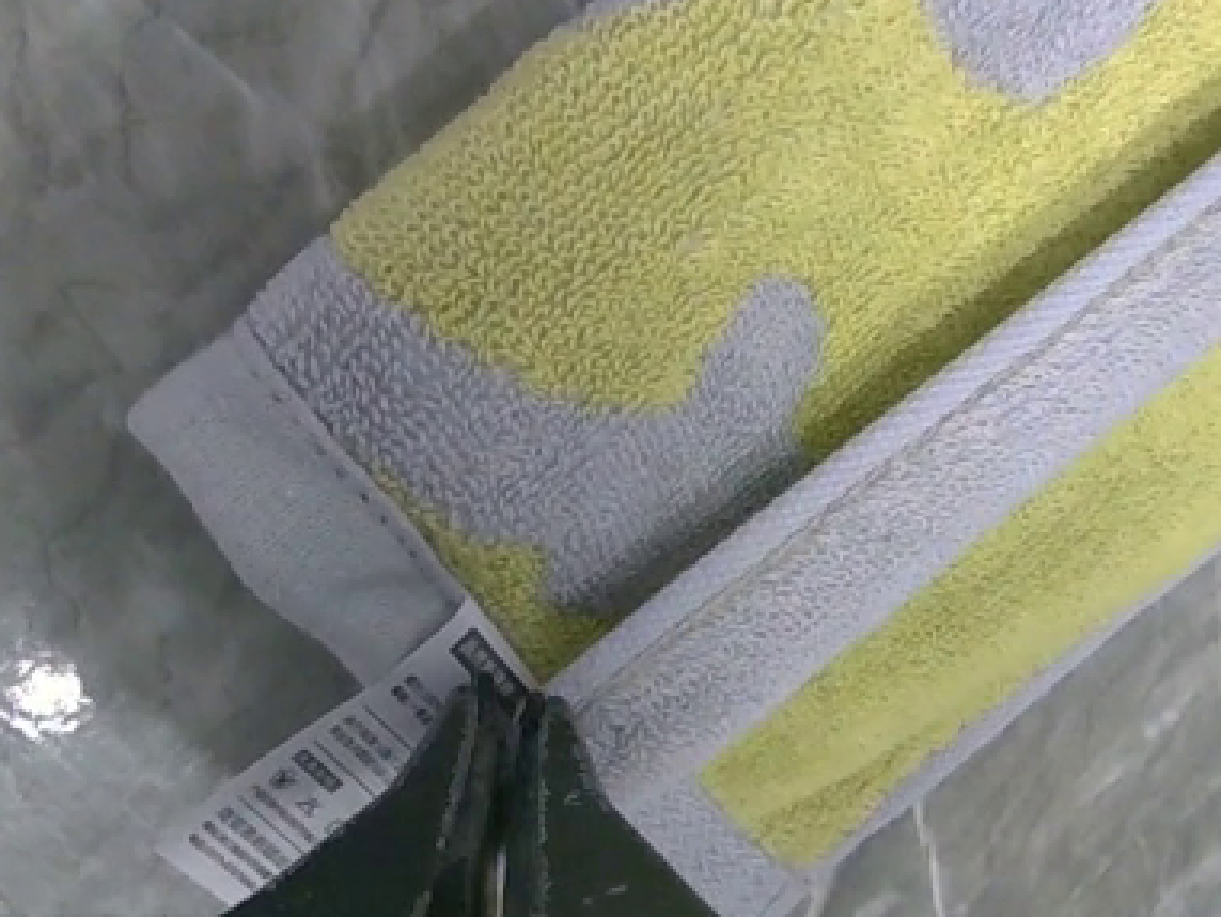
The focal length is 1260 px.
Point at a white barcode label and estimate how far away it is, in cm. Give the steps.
Position in the image: (277, 809)
Opposite edges: (190, 877), (501, 640)
Apparent span = √((501 − 190)² + (877 − 640)²) = 391 px
Real span ≈ 5.3 cm
Depth = focal length × real span / apparent span = 1260 × 5.3 / 391 = 17.1 cm
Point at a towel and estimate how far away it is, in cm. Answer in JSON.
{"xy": [1046, 165], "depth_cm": 16.2}
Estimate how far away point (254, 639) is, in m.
0.157
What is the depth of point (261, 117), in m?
0.133
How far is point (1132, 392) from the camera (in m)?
0.175
